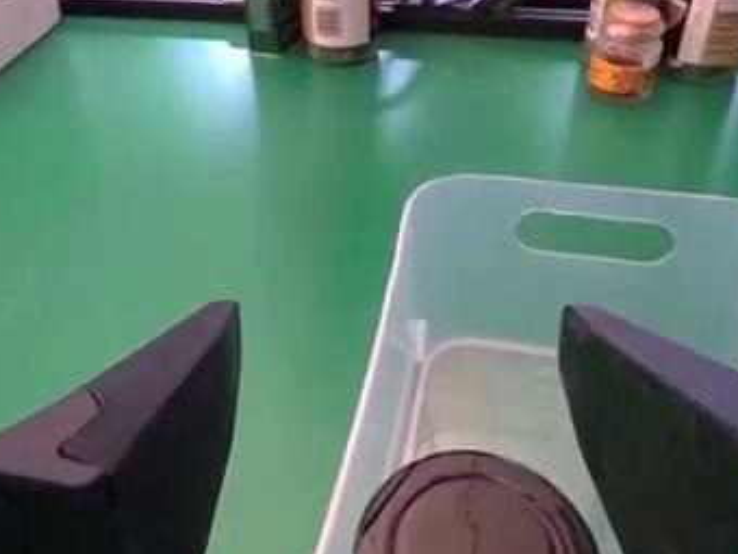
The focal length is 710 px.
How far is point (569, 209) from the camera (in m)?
0.26
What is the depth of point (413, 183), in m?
0.41
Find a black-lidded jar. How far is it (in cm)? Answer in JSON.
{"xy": [474, 529], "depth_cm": 12.7}
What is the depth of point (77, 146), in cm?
45.9
